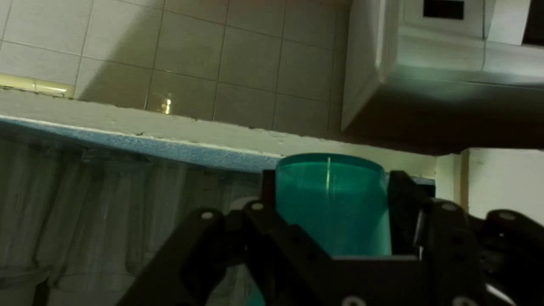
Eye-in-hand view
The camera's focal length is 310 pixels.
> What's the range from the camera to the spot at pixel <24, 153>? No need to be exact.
~35 centimetres
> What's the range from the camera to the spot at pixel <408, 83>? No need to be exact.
~34 centimetres
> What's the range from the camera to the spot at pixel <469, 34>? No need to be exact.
~31 centimetres
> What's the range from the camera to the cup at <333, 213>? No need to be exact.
~15 centimetres
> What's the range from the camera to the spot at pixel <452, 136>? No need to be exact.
~52 centimetres
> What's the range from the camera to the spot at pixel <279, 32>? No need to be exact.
~65 centimetres
